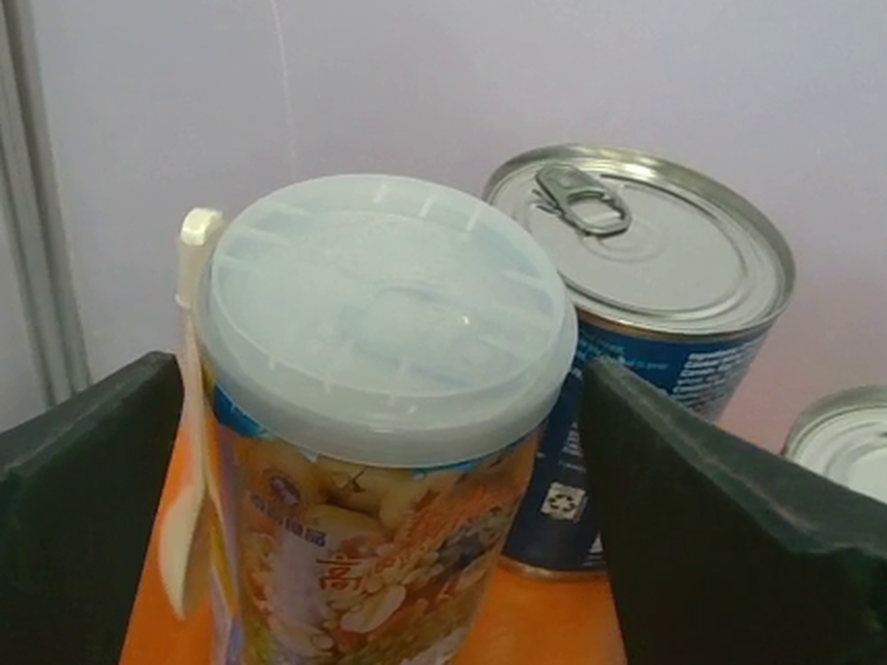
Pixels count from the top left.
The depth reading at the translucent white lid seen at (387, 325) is 129 mm.
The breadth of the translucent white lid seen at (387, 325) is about 61 mm.
